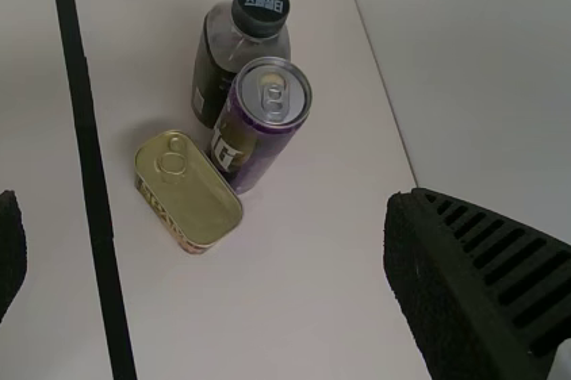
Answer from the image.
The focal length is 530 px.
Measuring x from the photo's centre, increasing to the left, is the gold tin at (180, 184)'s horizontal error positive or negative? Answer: positive
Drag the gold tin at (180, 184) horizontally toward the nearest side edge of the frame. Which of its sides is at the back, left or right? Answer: right
